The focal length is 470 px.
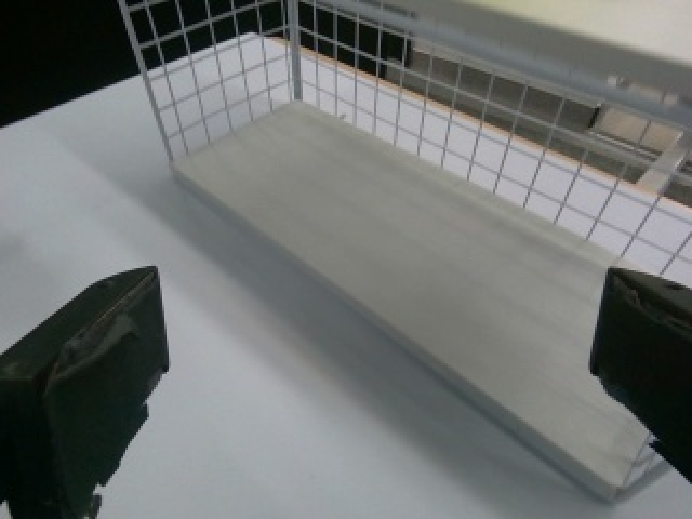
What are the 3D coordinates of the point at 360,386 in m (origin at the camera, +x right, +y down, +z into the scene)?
(0.008, 0.075, 0.280)

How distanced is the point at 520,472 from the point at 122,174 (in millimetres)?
389

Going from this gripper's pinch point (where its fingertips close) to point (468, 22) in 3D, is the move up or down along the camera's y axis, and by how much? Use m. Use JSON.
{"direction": "up", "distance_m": 0.082}

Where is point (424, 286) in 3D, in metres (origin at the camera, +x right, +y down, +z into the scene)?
(0.052, 0.018, 0.312)

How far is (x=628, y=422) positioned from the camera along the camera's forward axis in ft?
0.818

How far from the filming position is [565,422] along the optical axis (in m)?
0.249

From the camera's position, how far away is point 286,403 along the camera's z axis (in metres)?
0.273

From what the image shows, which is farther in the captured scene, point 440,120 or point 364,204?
point 440,120

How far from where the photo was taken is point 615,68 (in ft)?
0.422

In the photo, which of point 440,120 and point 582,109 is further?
point 582,109

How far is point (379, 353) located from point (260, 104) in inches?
12.11

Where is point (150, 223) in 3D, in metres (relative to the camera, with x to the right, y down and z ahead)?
(-0.158, -0.029, 0.375)

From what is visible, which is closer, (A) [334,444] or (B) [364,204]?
(A) [334,444]

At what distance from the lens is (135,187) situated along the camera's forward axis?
1.332ft

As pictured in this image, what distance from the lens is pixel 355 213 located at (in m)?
0.360

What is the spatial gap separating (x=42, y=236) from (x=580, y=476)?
40.2 centimetres

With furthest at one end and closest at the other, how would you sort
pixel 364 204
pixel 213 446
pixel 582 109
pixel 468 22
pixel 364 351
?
pixel 582 109
pixel 364 204
pixel 364 351
pixel 213 446
pixel 468 22

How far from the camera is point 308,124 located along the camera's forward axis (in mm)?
445

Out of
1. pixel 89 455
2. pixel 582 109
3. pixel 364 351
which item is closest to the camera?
pixel 89 455

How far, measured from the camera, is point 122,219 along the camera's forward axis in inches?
14.93

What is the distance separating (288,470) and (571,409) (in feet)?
0.508

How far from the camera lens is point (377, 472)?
0.247 m

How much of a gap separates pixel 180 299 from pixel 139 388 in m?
0.259

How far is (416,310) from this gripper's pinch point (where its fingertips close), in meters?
0.191

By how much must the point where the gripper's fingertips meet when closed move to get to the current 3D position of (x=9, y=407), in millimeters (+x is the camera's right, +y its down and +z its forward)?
(-48, 12, -57)

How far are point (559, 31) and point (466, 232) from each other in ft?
0.718

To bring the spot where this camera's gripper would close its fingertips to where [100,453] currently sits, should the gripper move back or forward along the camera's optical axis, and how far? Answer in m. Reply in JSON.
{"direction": "back", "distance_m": 0.045}
